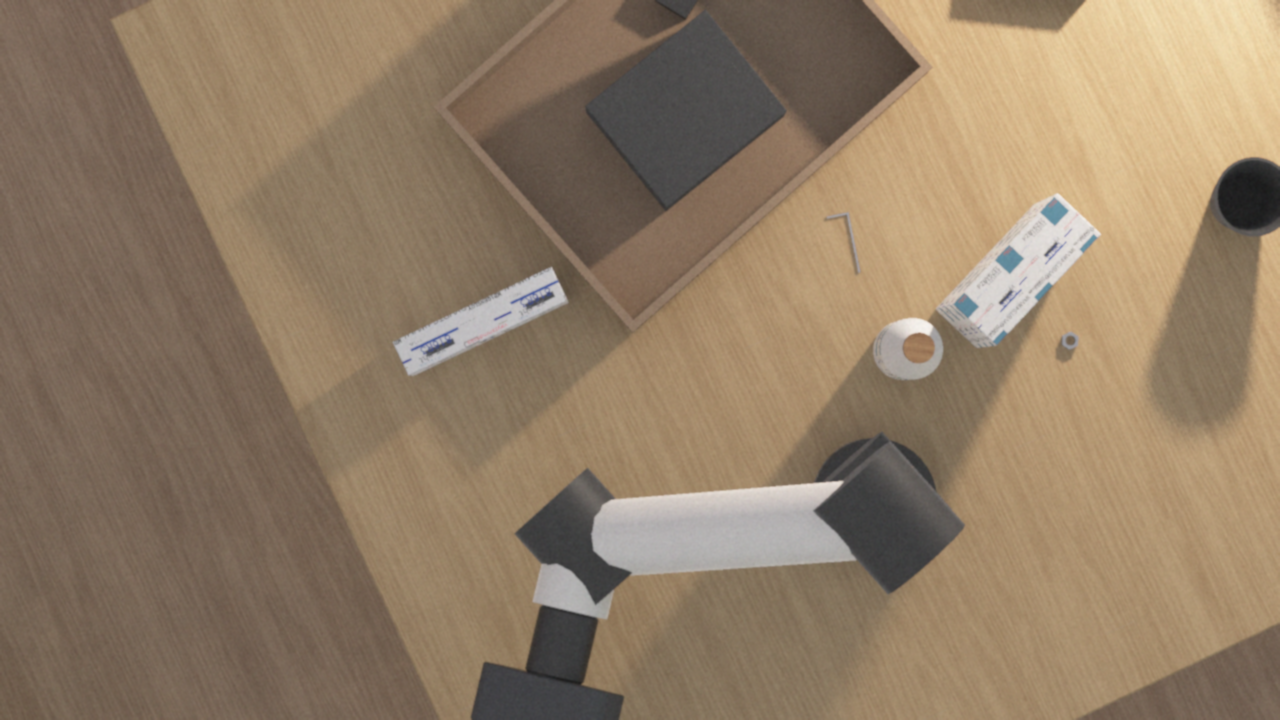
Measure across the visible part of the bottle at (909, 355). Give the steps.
True size ≈ 5.8 cm
Endpoints: (903, 320), (913, 378)
Apparent size = √((913 - 903)² + (378 - 320)²) = 59 px
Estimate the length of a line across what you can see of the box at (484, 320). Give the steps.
True size ≈ 17.4 cm
Endpoints: (401, 359), (559, 285)
Apparent size = √((559 - 401)² + (359 - 285)²) = 174 px
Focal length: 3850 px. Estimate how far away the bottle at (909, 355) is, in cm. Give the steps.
Distance = focal length × true size / apparent size = 3850 × 5.8 / 59 = 378.5 cm
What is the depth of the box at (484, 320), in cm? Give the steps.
Distance = focal length × true size / apparent size = 3850 × 17.4 / 174 = 385.0 cm
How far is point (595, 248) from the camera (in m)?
3.915
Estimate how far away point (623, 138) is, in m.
3.821
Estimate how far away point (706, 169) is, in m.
3.821
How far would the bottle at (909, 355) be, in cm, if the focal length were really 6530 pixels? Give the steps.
Distance = focal length × true size / apparent size = 6530 × 5.8 / 59 = 641.9 cm
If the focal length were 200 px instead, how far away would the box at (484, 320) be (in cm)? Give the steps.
Distance = focal length × true size / apparent size = 200 × 17.4 / 174 = 20.0 cm
